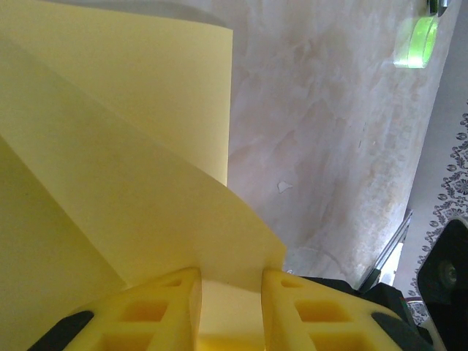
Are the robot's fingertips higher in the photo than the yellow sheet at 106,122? no
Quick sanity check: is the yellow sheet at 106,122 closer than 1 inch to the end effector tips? no
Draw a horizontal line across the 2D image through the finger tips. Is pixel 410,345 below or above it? below
